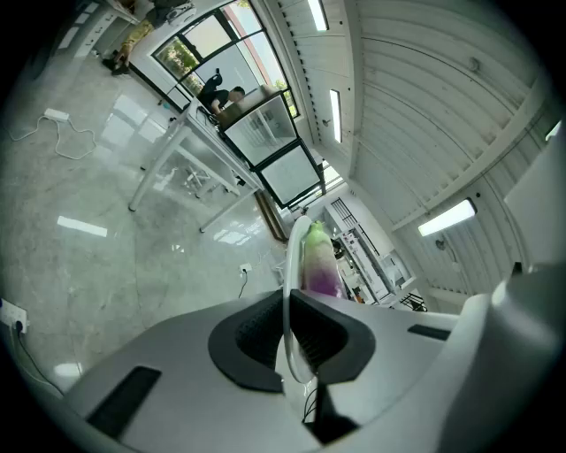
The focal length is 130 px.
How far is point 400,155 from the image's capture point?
1713 millimetres

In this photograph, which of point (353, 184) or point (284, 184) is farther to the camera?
point (353, 184)

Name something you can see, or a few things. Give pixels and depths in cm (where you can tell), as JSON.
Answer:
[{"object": "plate", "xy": [291, 257]}, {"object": "eggplant", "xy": [319, 269], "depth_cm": 12.3}]

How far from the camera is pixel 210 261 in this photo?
116.3 centimetres

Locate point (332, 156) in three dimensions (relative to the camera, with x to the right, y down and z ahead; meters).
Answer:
(1.566, -2.326, 4.017)

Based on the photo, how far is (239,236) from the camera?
191.4cm

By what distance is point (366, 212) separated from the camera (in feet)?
12.203

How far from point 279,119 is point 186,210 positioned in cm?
123.5

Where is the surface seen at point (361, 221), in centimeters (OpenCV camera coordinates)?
(230.3, -13.1, 371.7)

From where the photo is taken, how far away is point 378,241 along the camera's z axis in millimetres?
3429

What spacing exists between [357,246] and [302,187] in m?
2.589

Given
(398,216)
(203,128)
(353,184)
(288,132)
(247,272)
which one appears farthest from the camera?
(353,184)

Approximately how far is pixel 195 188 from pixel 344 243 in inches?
123.70

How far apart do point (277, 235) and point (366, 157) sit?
295.3 cm

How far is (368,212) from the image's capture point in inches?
145.64

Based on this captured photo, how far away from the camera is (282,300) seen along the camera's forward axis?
97 millimetres

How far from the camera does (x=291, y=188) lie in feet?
3.654

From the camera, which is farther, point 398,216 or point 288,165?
point 398,216
